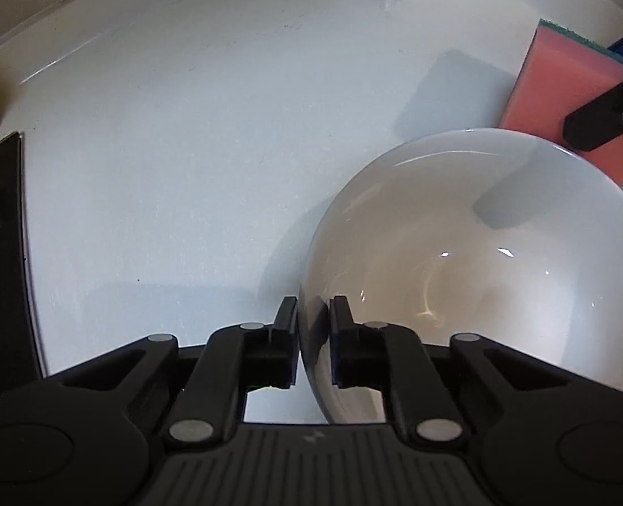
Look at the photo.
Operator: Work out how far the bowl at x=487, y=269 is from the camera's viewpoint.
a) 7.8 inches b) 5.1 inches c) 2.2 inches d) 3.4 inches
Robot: a
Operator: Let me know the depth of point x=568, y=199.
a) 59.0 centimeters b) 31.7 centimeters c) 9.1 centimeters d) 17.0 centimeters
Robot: d
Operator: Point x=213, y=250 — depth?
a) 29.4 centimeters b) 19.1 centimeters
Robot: b
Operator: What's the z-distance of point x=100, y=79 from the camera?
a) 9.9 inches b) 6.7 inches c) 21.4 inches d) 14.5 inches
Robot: a
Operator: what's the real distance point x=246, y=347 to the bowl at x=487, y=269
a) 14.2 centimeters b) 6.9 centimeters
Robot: a
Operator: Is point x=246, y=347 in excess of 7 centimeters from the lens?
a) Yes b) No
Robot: a
